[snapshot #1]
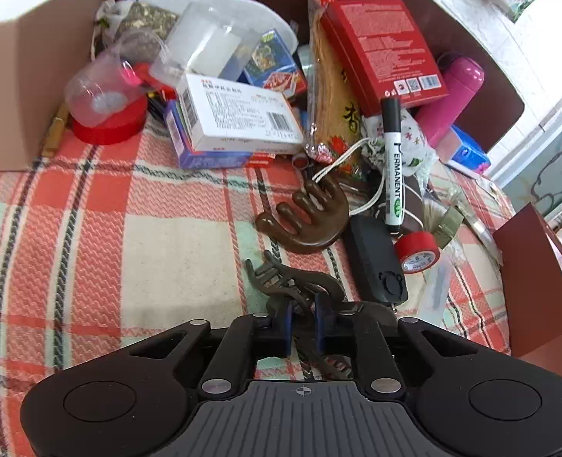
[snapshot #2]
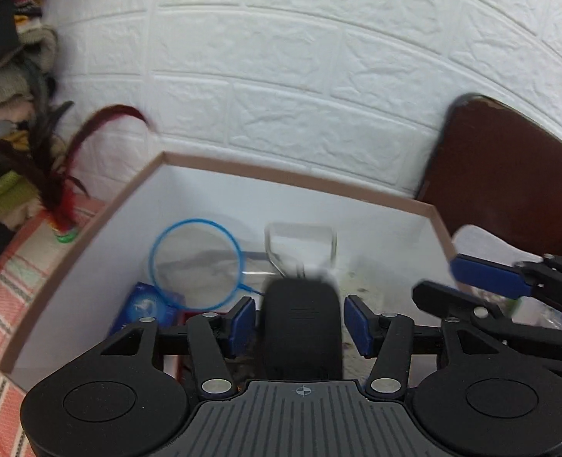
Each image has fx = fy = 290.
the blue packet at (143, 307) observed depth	247 mm.
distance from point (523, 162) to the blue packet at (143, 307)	417 mm.
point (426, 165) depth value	269 mm.
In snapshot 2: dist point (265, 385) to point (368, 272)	249 mm.
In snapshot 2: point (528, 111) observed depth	201 mm.
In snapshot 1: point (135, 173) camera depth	196 mm.
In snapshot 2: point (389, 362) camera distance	67 mm.
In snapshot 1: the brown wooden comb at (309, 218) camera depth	238 mm.
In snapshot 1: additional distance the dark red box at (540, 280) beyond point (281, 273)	87 mm.
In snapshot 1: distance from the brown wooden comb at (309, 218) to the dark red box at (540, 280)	352 mm.
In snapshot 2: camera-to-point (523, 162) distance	221 mm.
